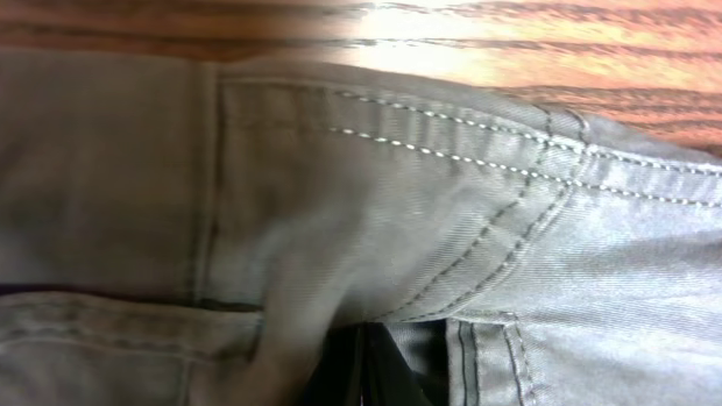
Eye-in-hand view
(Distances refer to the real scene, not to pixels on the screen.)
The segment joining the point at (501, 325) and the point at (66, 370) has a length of 11 cm.
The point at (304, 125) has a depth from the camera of 9 cm.
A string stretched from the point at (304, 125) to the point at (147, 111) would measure 3 cm.
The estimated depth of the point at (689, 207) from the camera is 10 cm.
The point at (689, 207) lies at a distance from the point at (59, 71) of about 16 cm.
